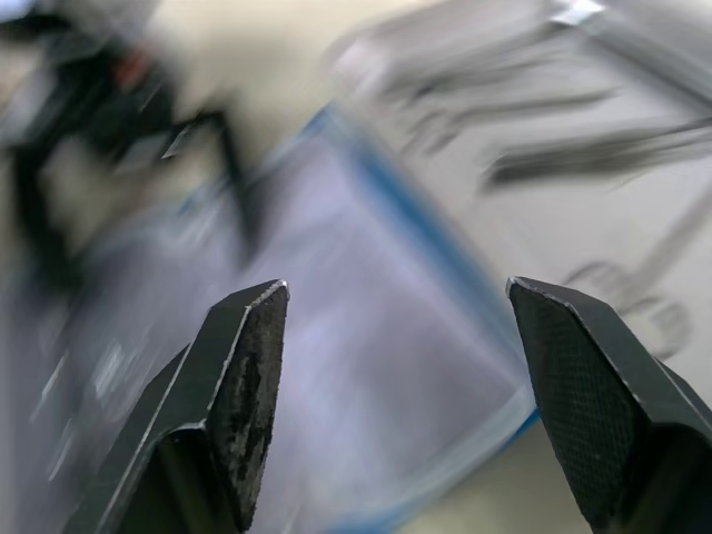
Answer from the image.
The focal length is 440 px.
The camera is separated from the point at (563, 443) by 7.6 centimeters.
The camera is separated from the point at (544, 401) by 8.5 centimeters.
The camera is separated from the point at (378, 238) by 19.2 centimeters.
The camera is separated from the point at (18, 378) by 17.1 centimeters.
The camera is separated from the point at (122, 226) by 20.4 centimeters.
